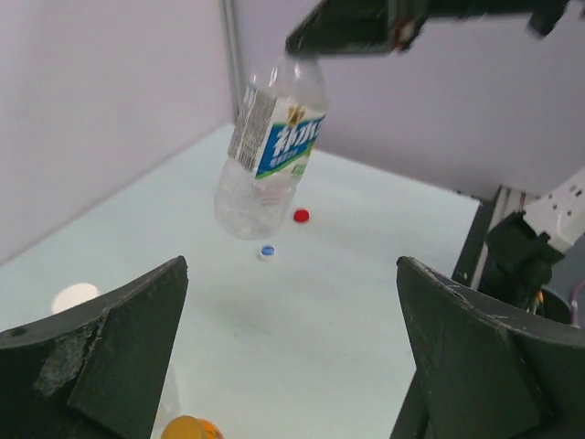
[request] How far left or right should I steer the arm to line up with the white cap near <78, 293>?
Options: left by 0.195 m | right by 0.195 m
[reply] left by 0.195 m
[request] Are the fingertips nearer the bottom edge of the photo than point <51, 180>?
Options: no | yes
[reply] yes
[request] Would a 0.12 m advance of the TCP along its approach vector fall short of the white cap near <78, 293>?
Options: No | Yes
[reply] No
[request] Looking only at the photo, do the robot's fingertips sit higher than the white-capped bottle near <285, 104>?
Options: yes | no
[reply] no
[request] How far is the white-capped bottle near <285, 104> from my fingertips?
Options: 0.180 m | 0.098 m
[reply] 0.180 m
